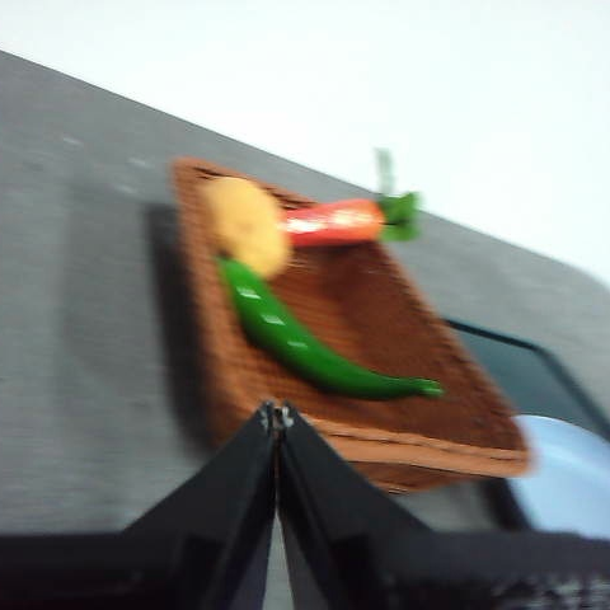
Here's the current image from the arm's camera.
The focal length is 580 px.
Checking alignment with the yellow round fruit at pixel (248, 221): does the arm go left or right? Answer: Left
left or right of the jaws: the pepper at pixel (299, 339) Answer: Right
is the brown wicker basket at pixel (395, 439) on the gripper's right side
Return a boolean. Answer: True
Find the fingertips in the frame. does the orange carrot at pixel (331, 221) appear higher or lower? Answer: Higher
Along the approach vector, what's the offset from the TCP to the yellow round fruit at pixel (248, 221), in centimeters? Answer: 26.4cm
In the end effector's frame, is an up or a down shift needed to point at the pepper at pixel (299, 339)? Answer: Down
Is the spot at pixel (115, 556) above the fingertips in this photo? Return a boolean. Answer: False
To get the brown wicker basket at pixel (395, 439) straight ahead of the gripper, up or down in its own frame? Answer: Down
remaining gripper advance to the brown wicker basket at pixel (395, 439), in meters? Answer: 0.103m
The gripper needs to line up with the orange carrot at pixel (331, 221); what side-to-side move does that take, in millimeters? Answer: 44mm to the right
